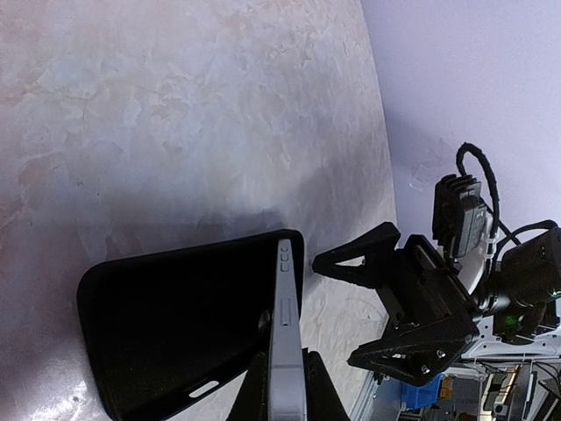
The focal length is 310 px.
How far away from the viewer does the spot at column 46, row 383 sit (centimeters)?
7.8 cm
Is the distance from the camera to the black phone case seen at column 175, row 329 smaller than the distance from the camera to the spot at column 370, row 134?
yes
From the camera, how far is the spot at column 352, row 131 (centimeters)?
36.9 cm
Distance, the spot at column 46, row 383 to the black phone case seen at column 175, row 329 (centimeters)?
6.5 cm
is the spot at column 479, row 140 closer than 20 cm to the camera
no
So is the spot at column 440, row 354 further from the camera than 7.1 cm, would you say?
yes
